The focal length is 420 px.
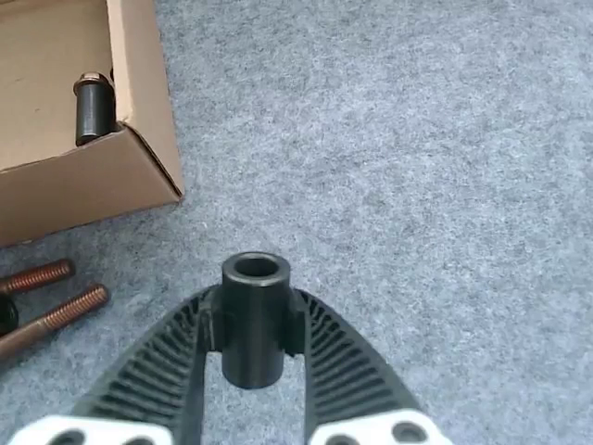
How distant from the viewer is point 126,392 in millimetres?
83

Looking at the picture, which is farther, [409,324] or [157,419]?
[409,324]

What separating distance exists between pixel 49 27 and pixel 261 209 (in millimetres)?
196

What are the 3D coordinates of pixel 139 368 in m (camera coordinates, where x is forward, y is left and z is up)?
(0.088, 0.034, -0.030)

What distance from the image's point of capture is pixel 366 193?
0.200 m

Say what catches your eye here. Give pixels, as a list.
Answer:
- black sleeve [255, 277]

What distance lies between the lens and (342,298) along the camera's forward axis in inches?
7.16

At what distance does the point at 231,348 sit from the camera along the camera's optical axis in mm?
116

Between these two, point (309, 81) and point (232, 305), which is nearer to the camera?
point (232, 305)

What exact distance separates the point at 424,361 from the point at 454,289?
0.033m

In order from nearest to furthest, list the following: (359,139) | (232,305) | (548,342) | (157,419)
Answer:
(157,419)
(232,305)
(548,342)
(359,139)

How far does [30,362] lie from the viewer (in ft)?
0.591

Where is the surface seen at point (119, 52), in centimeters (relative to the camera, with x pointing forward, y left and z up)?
(16.3, 7.2, 6.6)

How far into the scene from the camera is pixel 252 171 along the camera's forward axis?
208mm

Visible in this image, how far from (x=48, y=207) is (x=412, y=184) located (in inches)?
6.40

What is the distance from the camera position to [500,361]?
0.169 meters

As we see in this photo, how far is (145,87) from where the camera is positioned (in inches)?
7.12

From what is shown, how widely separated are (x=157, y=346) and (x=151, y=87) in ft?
0.447
